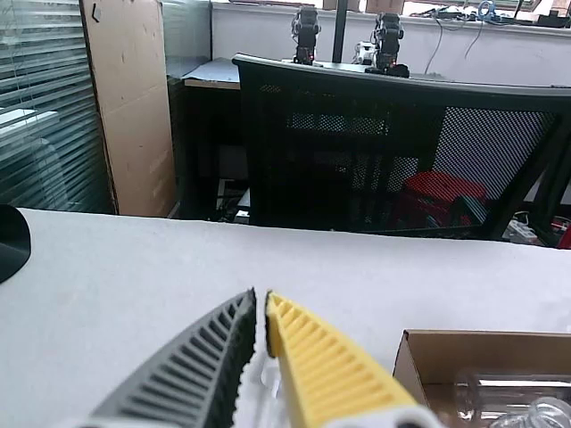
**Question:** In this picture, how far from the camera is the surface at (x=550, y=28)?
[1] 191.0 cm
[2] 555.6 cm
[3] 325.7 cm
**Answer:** 1

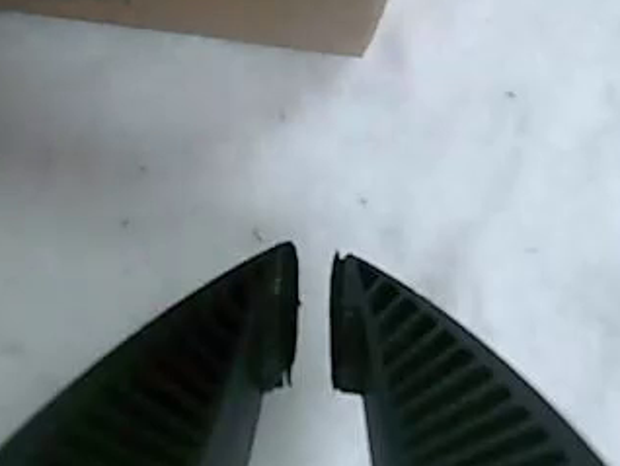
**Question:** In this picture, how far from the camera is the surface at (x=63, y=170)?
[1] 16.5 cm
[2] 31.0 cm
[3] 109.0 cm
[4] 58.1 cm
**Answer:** 1

